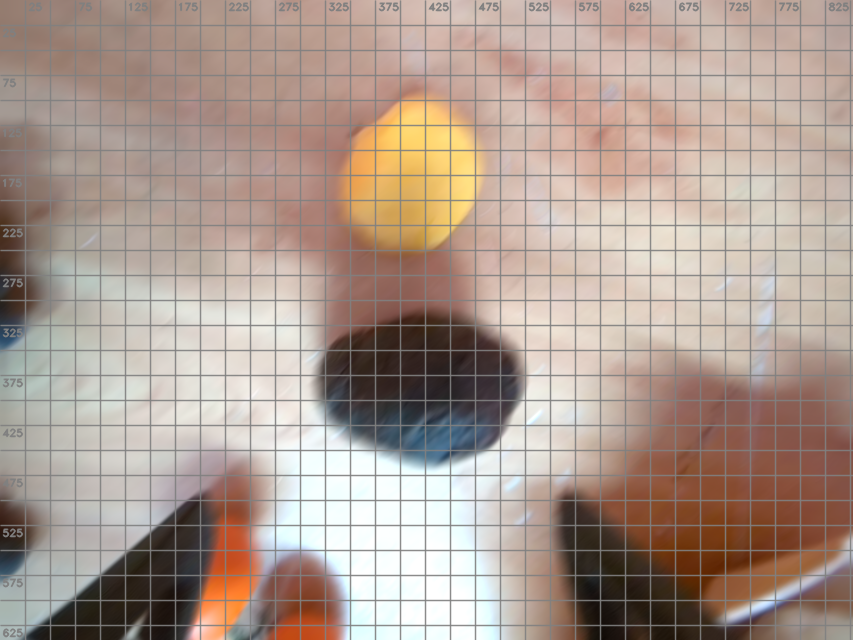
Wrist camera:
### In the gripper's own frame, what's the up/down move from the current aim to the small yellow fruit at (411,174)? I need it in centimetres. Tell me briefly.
Target offset 7.0 centimetres up.

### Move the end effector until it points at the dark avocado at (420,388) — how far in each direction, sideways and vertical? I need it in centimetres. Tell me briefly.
1.4 centimetres right and 0.9 centimetres up.

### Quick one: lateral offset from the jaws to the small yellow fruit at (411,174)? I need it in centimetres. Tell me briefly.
Just about 1.2 centimetres right.

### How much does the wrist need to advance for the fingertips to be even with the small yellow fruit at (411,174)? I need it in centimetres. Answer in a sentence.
It's 7.2 centimetres.

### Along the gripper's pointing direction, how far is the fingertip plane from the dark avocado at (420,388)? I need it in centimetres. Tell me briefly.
3.8 centimetres.

